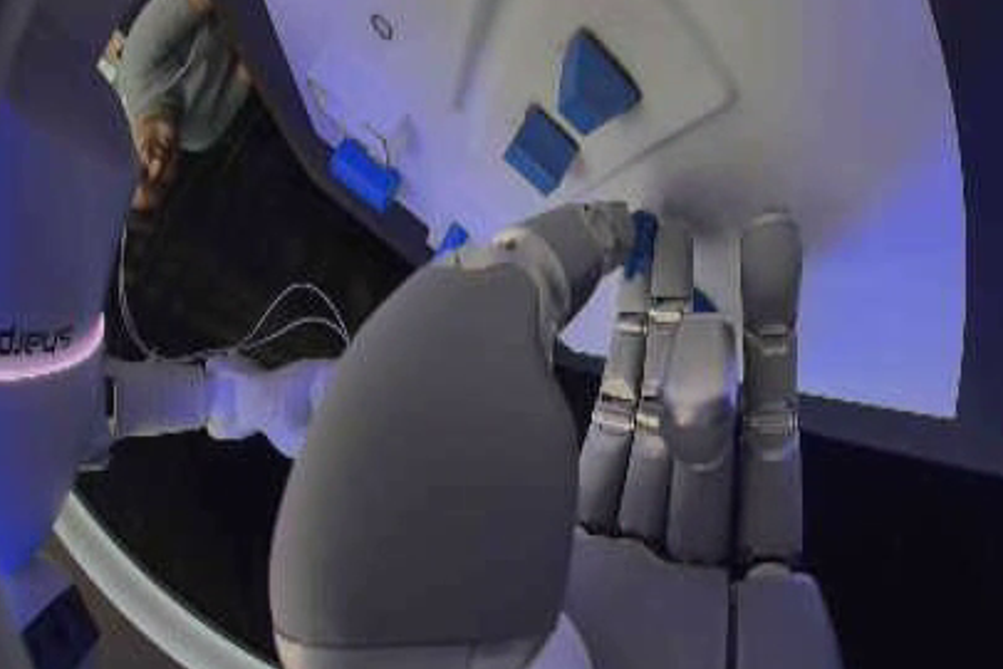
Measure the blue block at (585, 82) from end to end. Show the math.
Real size ~ 1.9 cm
Edge pixels: (563, 57), (613, 115)
Apparent size = sqrt((613 - 563)**2 + (115 - 57)**2) = 77 px
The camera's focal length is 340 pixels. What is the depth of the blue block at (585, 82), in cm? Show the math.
Depth = focal length * real size / apparent size = 340 * 1.9 / 77 = 8.4 cm
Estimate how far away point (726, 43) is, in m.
0.06
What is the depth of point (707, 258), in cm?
13.8
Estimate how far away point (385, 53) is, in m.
0.13
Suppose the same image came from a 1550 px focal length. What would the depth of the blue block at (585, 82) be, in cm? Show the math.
Depth = focal length * real size / apparent size = 1550 * 1.9 / 77 = 38.2 cm
